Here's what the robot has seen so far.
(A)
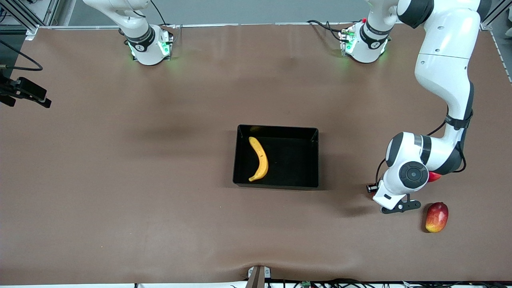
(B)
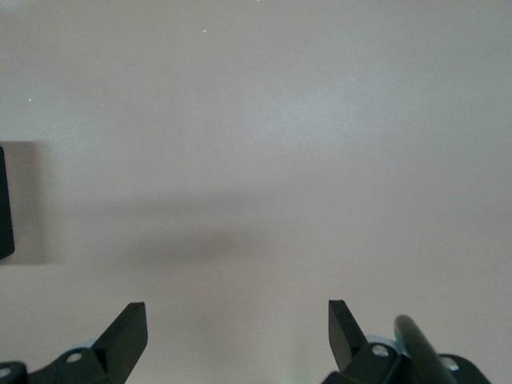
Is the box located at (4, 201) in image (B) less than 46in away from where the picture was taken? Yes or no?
Yes.
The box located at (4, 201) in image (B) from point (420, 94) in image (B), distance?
33.0in.
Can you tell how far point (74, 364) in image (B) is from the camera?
3.9in.
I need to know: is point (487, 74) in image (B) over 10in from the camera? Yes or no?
Yes.
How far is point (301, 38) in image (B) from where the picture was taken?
22.6in.
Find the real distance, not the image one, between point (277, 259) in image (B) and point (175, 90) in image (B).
15.2in.
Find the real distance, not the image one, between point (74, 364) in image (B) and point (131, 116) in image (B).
22.5in.
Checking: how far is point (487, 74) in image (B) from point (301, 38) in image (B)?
14.0in.
